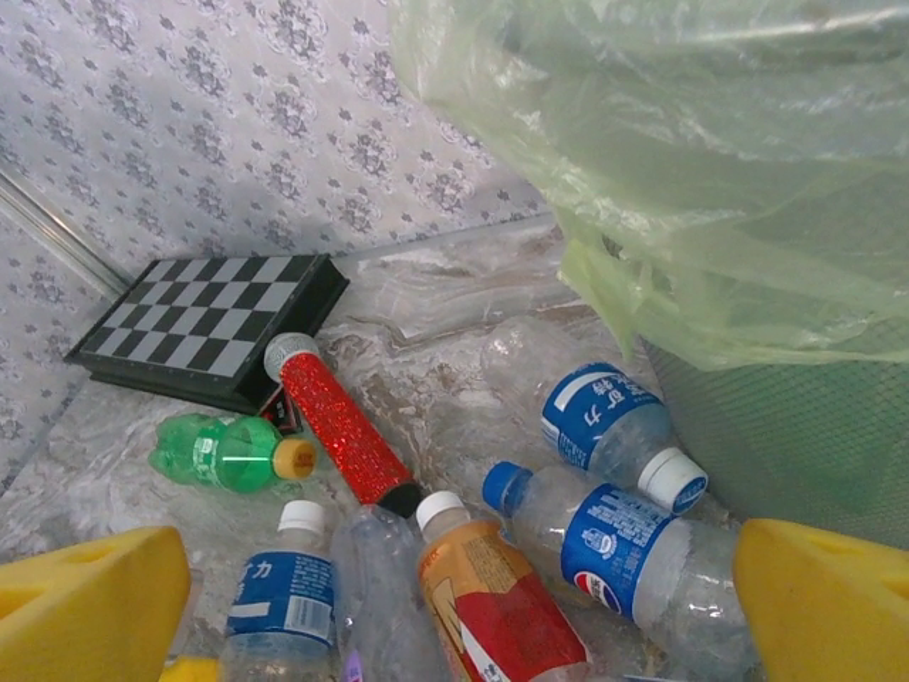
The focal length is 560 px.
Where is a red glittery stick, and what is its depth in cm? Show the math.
Pixel: (361, 453)
Edges: (322, 441), (361, 411)
Apparent span = sqrt((361 - 322)^2 + (441 - 411)^2) = 49 px
Real span: about 3.7 cm
Distance from the camera = focal length * real span / apparent span = 560 * 3.7 / 49 = 42.3 cm
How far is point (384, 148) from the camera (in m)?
0.553
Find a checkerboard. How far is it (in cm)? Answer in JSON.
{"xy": [188, 333], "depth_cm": 60.4}
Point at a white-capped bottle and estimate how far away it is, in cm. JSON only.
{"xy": [604, 422], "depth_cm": 30.1}
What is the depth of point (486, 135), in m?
0.116
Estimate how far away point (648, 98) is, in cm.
9.4
